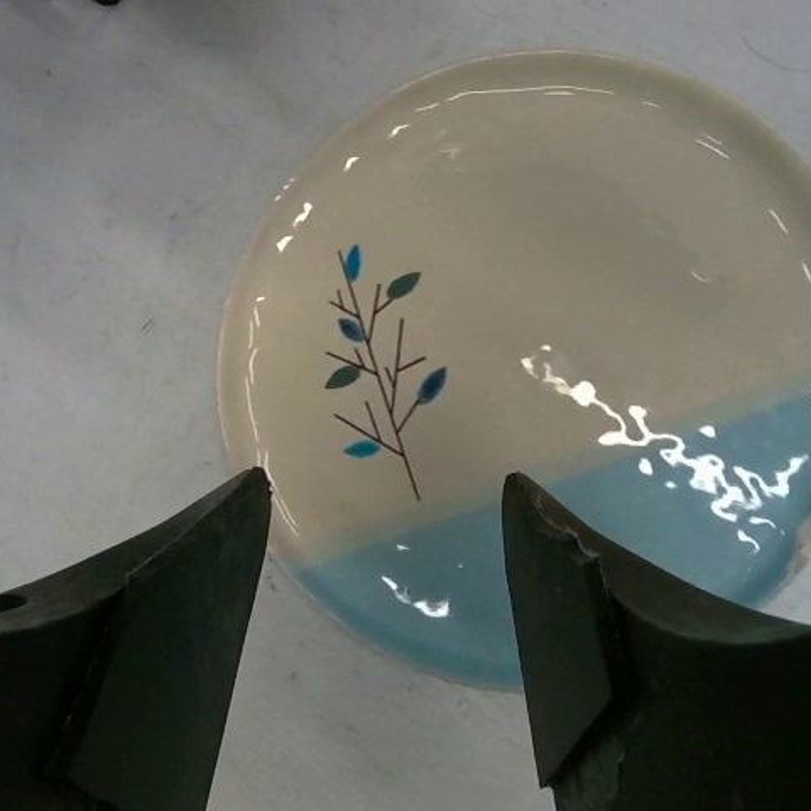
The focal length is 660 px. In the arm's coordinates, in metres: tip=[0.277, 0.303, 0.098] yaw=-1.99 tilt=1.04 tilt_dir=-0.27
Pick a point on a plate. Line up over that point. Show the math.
Plate: pixel (558, 269)
Going straight down, the gripper lands at: (449, 494)
Error right in the picture ≈ 0.038 m
Error up in the picture ≈ 0.076 m
Picture right, in the arm's axes = (cos(yaw), sin(yaw)) = (cos(-1.99), sin(-1.99)) = (-0.407, -0.913)
Picture up, in the arm's axes = (-sin(yaw), cos(yaw)) = (0.913, -0.407)
Move = error right × picture right + error up × picture up = 0.038 × (-0.407, -0.913) + 0.076 × (0.913, -0.407) = (0.054, -0.066) m
New position = tip + move = (0.277, 0.303) + (0.054, -0.066) = (0.331, 0.237) m
Distance to move = √(0.054² + (-0.066)²) = 0.085 m
Already lined up (within 0.02 m)? 0.085 ≥ 0.02, so no
